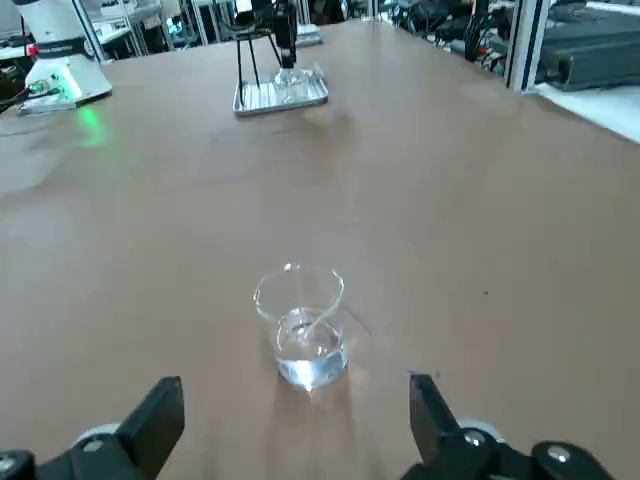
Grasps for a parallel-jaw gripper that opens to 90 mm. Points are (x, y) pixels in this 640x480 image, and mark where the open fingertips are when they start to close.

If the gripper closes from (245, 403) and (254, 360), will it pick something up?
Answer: No

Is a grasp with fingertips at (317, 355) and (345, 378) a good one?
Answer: Yes

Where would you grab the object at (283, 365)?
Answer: [[252, 370], [367, 359]]

